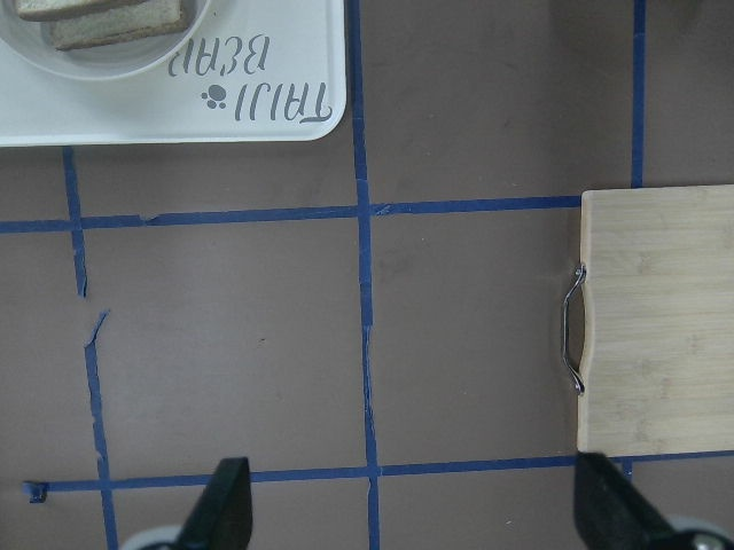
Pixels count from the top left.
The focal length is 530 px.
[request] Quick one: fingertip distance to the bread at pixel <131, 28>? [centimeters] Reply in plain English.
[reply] Looks like 40.6 cm.
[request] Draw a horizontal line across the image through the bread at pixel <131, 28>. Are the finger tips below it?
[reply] Yes.
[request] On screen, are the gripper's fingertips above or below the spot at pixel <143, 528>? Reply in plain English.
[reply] In the photo, the gripper's fingertips are above the spot at pixel <143, 528>.
